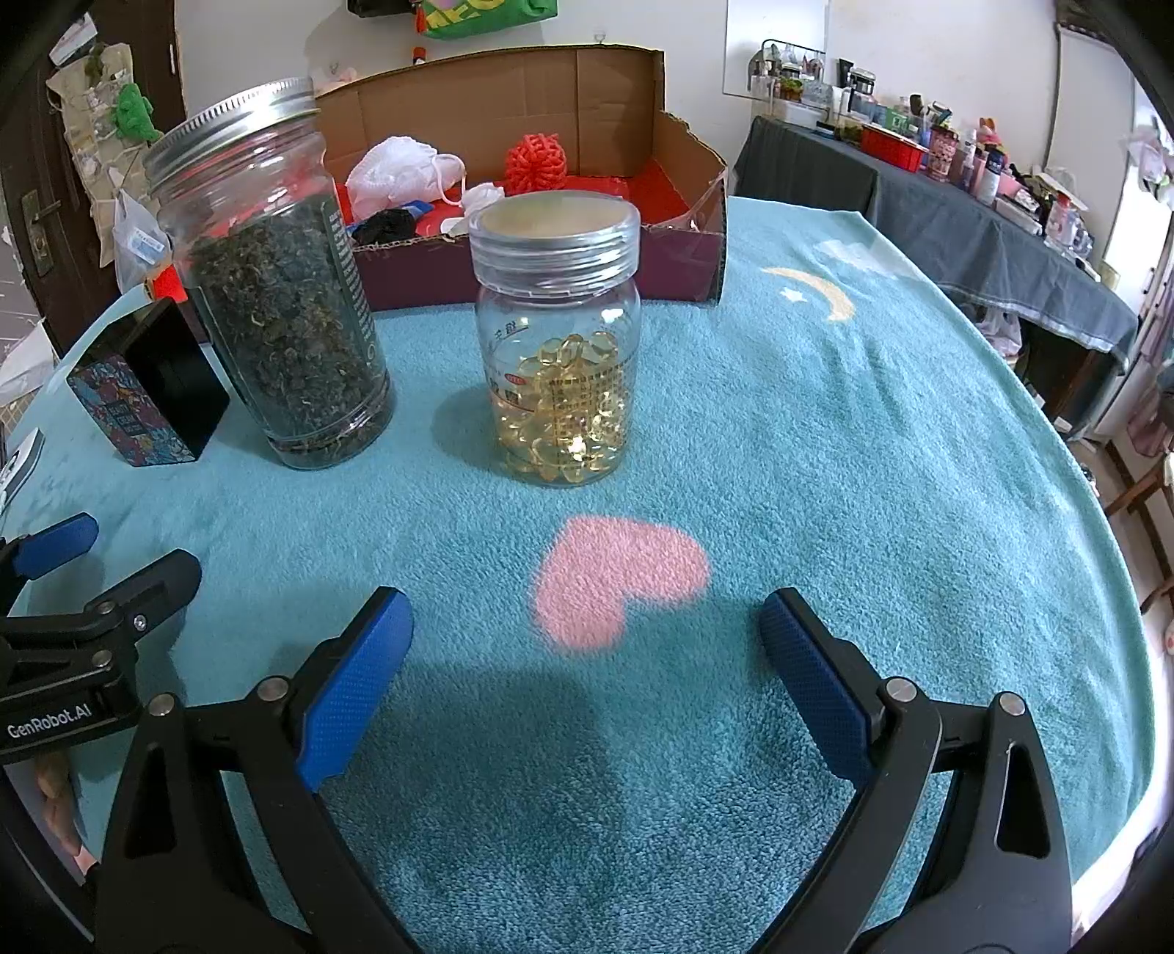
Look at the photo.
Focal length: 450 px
- Hauling the tall jar seen at x=242, y=187 over to the small jar seen at x=556, y=260, which side of the tall jar seen at x=242, y=187 is the leading side, left or right?
1. right 2. left
- 1
- If the tall jar seen at x=242, y=187 is nudged a bit to the left in the camera view, does the horizontal gap between it and the small jar seen at x=556, y=260 shrink?
1. yes 2. no
- 2
